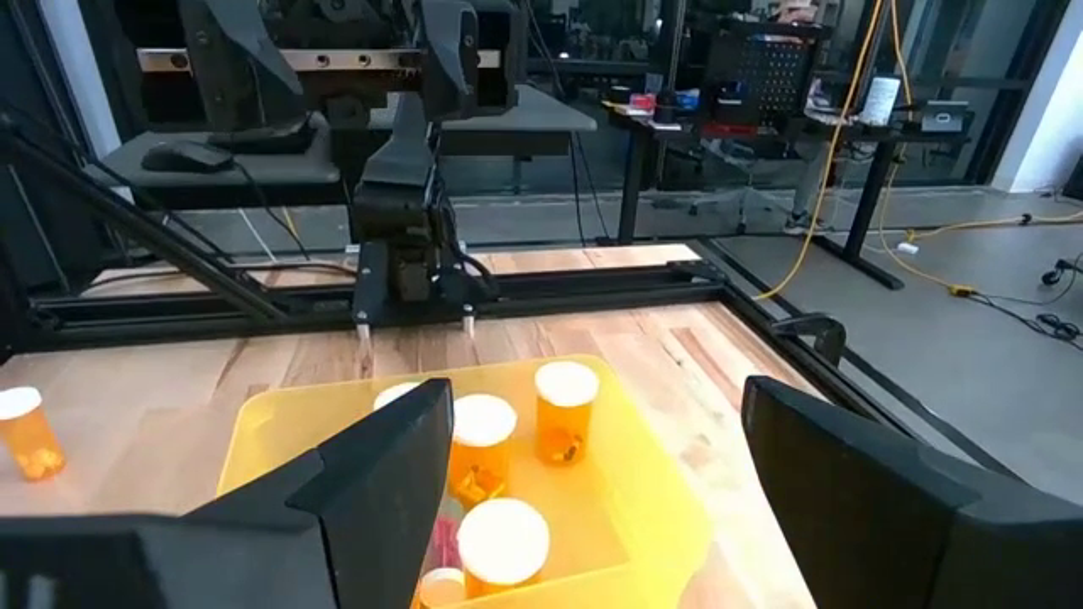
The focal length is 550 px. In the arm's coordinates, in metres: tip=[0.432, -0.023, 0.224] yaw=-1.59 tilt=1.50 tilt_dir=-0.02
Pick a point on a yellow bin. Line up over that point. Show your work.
Yellow bin: pixel (618, 506)
Going straight down, the gripper lands: below the picture
Gap right in the picture ≈ 0.044 m
Gap up in the picture ≈ 0.186 m
Picture right, in the arm's axes = (cos(yaw), sin(yaw)) = (cos(-1.59), sin(-1.59)) = (-0.019, -1.000)
Picture up, in the arm's axes = (-sin(yaw), cos(yaw)) = (1.000, -0.019)
Move = gap right × picture right + gap up × picture up = 0.044 × (-0.019, -1.000) + 0.186 × (1.000, -0.019) = (0.185, -0.048) m
New position = tip + move = (0.432, -0.023) + (0.185, -0.048) = (0.617, -0.071) m
Length of the move = √(0.185² + (-0.048)²) = 0.191 m
Lined up before moving (within 0.02 m)? 0.191 ≥ 0.02, so no
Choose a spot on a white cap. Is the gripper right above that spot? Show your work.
White cap: pixel (501, 530)
Going straight down, the gripper lands: below the picture
Gap right in the picture ≈ -0.028 m
Gap up in the picture ≈ 0.104 m
Picture right, in the arm's axes = (cos(yaw), sin(yaw)) = (cos(-1.59), sin(-1.59)) = (-0.019, -1.000)
Picture up, in the arm's axes = (-sin(yaw), cos(yaw)) = (1.000, -0.019)
Move = gap right × picture right + gap up × picture up = -0.028 × (-0.019, -1.000) + 0.104 × (1.000, -0.019) = (0.105, 0.026) m
New position = tip + move = (0.432, -0.023) + (0.105, 0.026) = (0.537, 0.003) m
Length of the move = √(0.105² + 0.026²) = 0.108 m
Lined up (within 0.02 m)? 0.108 ≥ 0.02, so no
